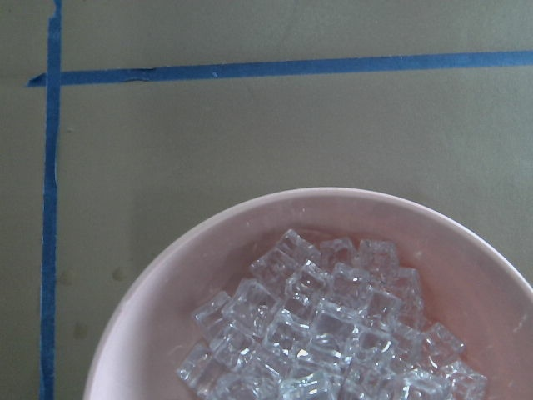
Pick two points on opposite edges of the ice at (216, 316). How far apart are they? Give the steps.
Actual size ≈ 1.6 cm
Opposite edges: (207, 303), (223, 325)
Size in pixels = √((223 - 207)² + (325 - 303)²) = 27 px
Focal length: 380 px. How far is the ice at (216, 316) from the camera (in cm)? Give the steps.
Distance = focal length · actual size / size in pixels = 380 · 1.6 / 27 = 22.5 cm
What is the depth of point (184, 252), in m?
0.169
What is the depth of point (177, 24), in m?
0.273
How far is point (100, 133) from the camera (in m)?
0.269
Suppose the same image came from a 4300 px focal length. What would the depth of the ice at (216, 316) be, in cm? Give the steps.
Distance = focal length · actual size / size in pixels = 4300 · 1.6 / 27 = 254.8 cm
